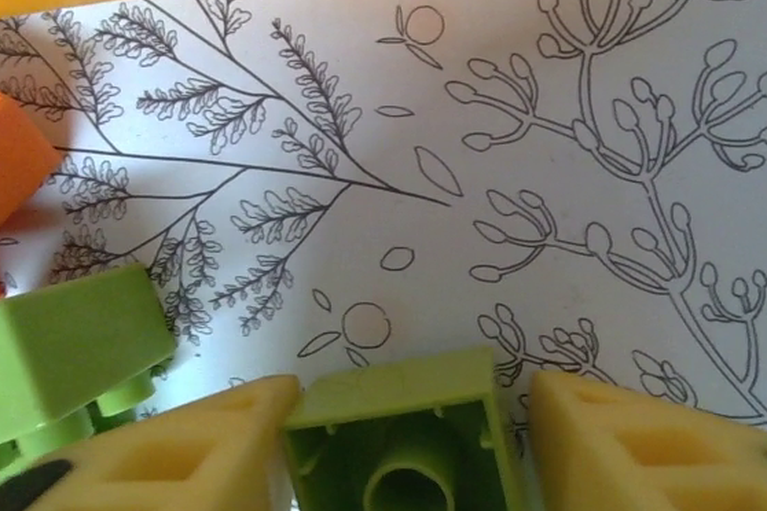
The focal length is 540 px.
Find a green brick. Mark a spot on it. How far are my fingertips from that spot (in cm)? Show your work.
Where the fingertips would meet: at (416, 397), depth ≈ 9.3 cm
Green brick: at (397, 441), depth ≈ 8.3 cm
Forward = object depth - fingertip depth = 8.3 - 9.3 = -1.0 cm
Right of the fingertips ≈ -0.3 cm
Down from the fingertips ≈ 0.3 cm
Straight-line distance = √(forward² + right² + down²) = √((-1.0)² + (-0.3)² + 0.3²) = 1.1 cm
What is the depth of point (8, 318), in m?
0.075
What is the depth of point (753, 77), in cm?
8.6
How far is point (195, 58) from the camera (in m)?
0.101
